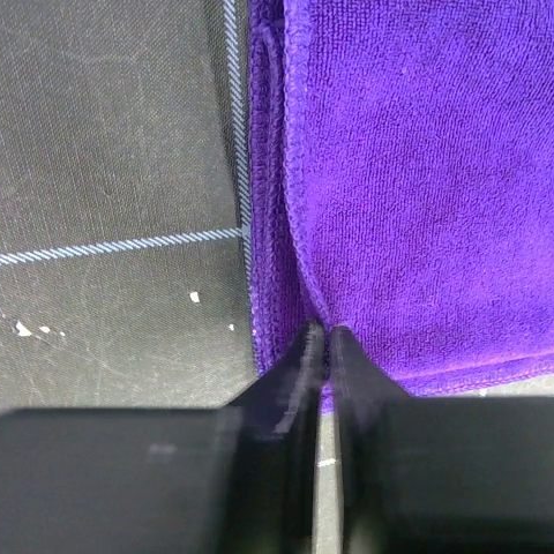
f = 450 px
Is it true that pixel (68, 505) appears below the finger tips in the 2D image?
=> yes
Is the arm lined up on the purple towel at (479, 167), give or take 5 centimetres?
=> no
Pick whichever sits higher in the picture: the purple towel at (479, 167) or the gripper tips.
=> the purple towel at (479, 167)
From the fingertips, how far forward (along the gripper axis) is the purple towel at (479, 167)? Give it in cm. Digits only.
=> 4.5
